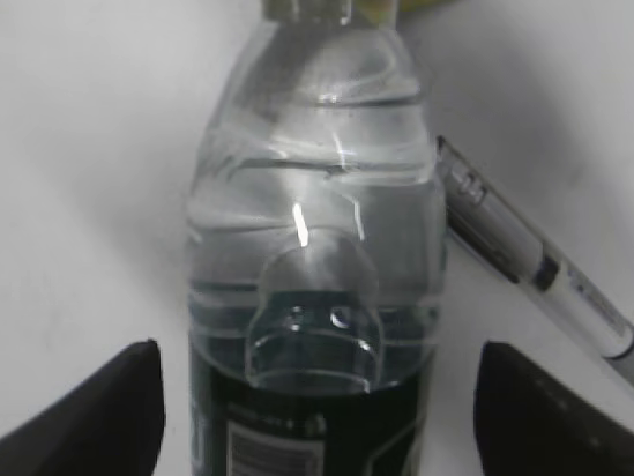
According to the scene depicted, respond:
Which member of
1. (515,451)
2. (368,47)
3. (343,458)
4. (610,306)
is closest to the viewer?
(515,451)

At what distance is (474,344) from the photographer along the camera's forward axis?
18.3 cm

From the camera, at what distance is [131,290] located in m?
0.17

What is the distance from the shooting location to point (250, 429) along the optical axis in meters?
0.13

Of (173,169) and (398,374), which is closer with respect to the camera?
(398,374)

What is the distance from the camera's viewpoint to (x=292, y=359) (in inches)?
4.80

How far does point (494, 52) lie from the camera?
15.2cm

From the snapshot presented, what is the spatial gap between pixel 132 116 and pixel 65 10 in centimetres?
3.1

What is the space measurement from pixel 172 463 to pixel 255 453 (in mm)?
84

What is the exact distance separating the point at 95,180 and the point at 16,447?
0.10m

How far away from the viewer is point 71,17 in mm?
147

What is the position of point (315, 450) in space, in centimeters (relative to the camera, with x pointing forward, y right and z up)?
(12.6, 0.0, -4.6)

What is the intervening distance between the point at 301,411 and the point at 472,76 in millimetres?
98

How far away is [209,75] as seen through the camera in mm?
153

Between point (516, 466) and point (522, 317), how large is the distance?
86mm

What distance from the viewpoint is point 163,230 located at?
6.59 inches

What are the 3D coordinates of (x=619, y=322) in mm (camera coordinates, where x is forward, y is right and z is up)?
(181, 94, -26)

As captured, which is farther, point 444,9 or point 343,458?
point 444,9

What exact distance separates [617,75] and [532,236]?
0.159 ft

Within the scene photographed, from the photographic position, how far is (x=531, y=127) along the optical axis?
0.16 m

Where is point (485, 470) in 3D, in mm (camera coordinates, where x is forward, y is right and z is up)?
(115, 33, -46)

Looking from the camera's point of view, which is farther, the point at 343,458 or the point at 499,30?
the point at 499,30

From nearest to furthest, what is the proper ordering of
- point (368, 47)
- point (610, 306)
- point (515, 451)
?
point (515, 451), point (368, 47), point (610, 306)
